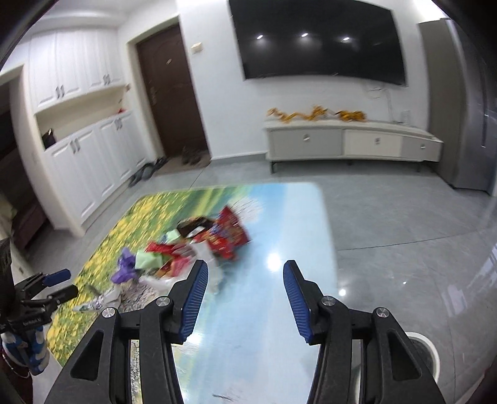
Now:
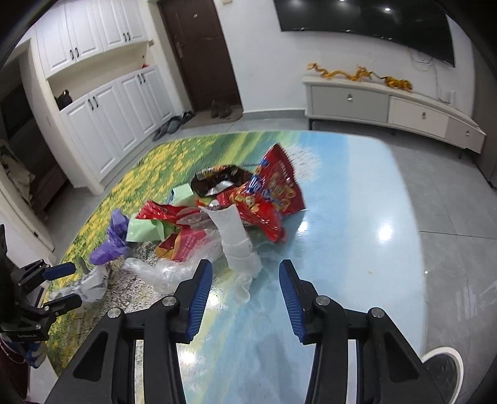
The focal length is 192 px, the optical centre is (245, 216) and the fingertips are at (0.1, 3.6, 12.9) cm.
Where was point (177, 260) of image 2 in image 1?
[173, 276]
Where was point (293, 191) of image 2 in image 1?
[241, 231]
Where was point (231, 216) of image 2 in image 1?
[204, 247]
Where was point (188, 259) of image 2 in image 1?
[180, 275]
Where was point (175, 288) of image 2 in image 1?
[169, 289]
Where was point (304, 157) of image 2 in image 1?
[252, 205]
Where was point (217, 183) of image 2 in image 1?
[194, 228]
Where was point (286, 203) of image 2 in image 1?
[237, 238]
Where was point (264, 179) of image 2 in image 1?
[222, 225]
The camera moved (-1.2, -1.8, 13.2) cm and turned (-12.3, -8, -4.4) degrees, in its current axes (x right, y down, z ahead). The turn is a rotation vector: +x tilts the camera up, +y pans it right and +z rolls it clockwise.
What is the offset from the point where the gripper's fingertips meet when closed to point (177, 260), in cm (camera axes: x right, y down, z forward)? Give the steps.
Same point in image 1: (173, 276)
Lens distortion: too large to triangulate
Depth ≈ 18.0 cm
Right of the camera ≈ -6.8 cm
Down from the camera ≈ 4.4 cm
Offset = (right, down, depth) - fingertips = (-6.8, 4.4, 18.0) - (0.1, 3.6, 12.9) = (-6.9, 0.8, 5.1) cm
If I closed now, would that point be between the fingertips? no
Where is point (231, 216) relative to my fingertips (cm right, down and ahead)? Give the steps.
Same point in image 1: (204, 247)
Lens distortion: too large to triangulate
Depth ≈ 14.6 cm
Right of the camera = (x - centre x) × depth / focal length = (231 - 245) × 14.6 / 192 = -1.1 cm
Down from the camera = (y - centre y) × depth / focal length = (216 - 216) × 14.6 / 192 = 0.0 cm
Offset = (right, down, depth) - fingertips = (-1.1, 0.0, 14.6) - (0.1, 3.6, 12.9) = (-1.2, -3.6, 1.7) cm
If I closed now, would that point be between the fingertips? no
